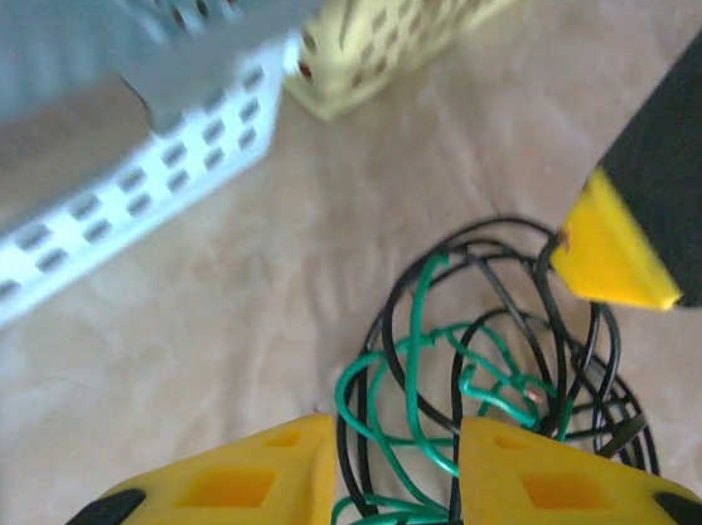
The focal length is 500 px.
Input: You're looking through the wrist camera. How would you move to aim straight at the yellow basket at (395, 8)?
A) 0 cm left, 8 cm up B) 0 cm left, 8 cm down
Output: A
Input: How far does the TCP still need to travel forward to reach the level of the yellow basket?
A) 7 cm B) 13 cm
Output: B
